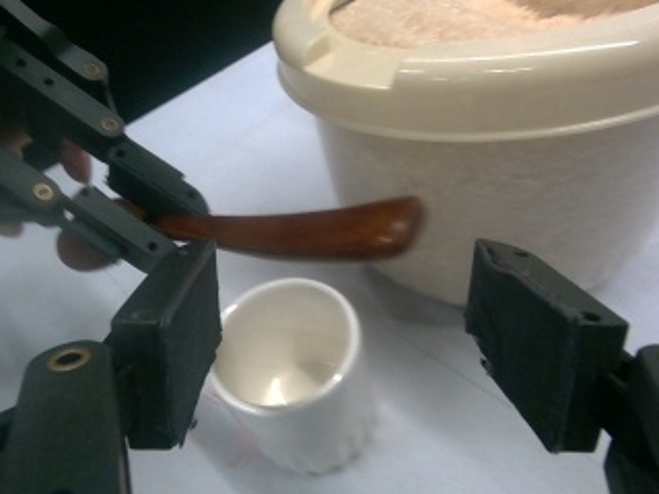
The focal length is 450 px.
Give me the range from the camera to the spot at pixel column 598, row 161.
16.2cm.
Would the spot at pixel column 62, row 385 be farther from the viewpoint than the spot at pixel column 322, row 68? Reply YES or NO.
NO.
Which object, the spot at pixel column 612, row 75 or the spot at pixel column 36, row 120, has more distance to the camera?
The spot at pixel column 36, row 120.
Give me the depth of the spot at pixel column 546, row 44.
13.3cm.
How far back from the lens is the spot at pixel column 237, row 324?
19.5cm.
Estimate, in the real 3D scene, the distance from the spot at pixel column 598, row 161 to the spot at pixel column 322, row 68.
10.3cm.
